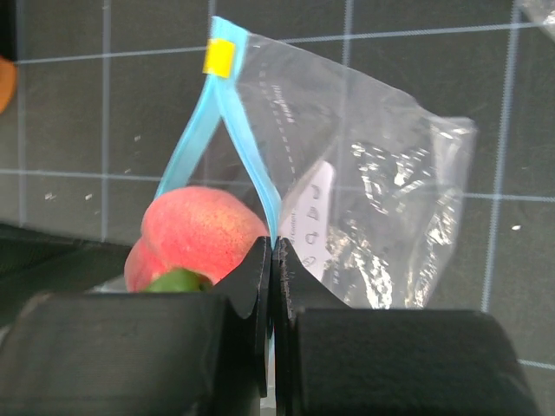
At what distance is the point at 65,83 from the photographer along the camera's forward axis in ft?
1.036

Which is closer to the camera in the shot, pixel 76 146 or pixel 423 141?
pixel 423 141

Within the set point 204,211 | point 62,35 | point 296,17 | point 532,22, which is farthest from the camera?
point 62,35

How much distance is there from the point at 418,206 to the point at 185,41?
225 millimetres

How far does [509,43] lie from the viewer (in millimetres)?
213

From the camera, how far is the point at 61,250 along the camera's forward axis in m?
0.156

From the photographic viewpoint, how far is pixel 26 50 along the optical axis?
0.327 m

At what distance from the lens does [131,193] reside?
0.303 m

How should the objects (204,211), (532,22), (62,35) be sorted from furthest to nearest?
(62,35) > (532,22) > (204,211)

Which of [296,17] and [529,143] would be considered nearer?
[529,143]

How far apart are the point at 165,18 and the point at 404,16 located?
190 mm

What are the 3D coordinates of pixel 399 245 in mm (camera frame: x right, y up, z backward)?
(86, -27, -241)

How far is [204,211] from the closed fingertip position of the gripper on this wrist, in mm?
36

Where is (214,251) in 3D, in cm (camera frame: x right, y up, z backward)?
(-2.8, -1.9, -14.9)

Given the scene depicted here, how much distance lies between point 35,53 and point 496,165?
1.340ft

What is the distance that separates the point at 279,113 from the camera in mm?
262

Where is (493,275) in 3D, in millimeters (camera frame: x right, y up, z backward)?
(143, -45, -224)

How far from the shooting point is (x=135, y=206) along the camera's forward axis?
302 mm

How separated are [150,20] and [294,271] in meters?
0.279

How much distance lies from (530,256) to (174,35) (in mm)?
311

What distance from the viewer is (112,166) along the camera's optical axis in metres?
0.307

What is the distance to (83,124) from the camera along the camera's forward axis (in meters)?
0.313

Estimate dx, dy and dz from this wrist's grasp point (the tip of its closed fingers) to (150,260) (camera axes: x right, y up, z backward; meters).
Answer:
(-0.055, -0.006, -0.004)

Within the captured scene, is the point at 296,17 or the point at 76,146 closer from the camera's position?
the point at 296,17

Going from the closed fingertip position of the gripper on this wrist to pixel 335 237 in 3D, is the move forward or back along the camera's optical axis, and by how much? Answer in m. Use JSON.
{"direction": "forward", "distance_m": 0.103}

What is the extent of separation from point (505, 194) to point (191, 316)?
9.60 inches

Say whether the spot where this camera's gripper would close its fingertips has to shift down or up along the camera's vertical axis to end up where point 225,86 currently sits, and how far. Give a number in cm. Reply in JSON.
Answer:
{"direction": "up", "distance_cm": 7.2}
